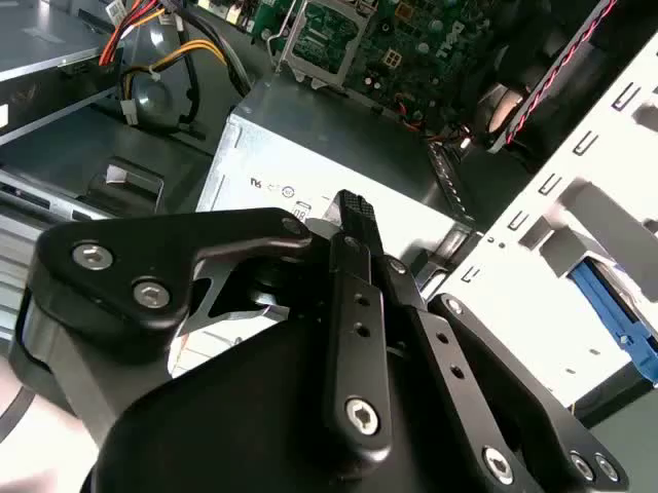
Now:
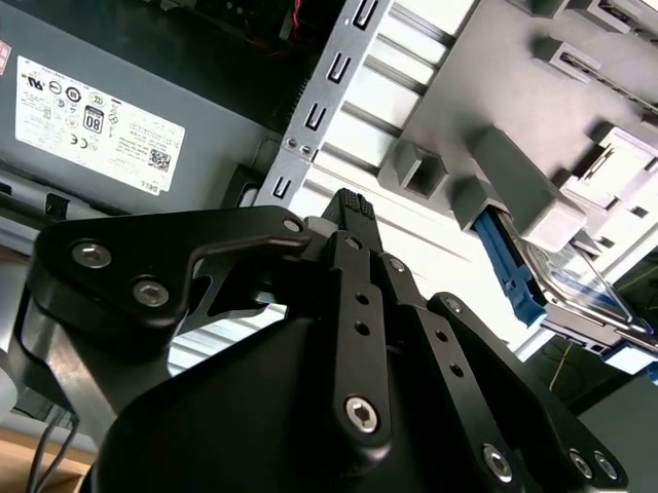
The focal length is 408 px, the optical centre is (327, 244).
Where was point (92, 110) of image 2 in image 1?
[301, 204]
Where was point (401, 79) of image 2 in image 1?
hidden
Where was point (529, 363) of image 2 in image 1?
hidden
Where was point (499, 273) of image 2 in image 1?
[609, 326]
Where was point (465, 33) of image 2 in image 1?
hidden
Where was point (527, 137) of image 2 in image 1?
[621, 192]
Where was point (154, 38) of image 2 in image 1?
[333, 128]
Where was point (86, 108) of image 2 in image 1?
[297, 203]
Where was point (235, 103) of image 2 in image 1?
[424, 196]
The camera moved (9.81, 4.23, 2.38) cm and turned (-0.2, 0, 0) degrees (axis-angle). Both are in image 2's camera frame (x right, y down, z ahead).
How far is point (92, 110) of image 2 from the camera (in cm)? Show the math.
Same point in image 1: (301, 204)
Lens distortion: small
With the camera's turn undone = (301, 204) rotated by (0.2, 0, 0) degrees = (301, 203)
Shift in x = 301 - 92 = 209 px
Pixels from centre = 301 - 327 = -26 px
Depth = (focal length * move right - pixels from centre * move ahead) / shift = (408 * 9.81 - (-26) * 2.38) / 209 = (4002.48 - (-61.88)) / 209 = 4064.36 / 209 = 19.4 cm
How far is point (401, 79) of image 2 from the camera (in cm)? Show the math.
Same point in image 1: hidden, so can't triangulate
Depth ~ 32.8 cm
